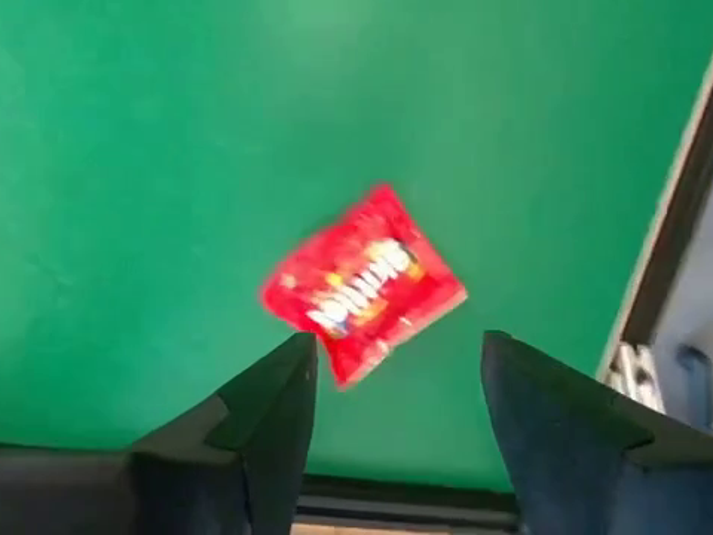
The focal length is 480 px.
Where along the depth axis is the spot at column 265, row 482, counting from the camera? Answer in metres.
0.067 metres

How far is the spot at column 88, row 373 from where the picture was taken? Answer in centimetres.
24.9 centimetres

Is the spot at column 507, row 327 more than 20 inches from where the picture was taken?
No

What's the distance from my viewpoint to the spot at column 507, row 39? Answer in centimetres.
22.3 centimetres

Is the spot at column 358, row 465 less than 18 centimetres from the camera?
No

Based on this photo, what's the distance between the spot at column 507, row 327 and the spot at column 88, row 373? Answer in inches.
8.9 inches

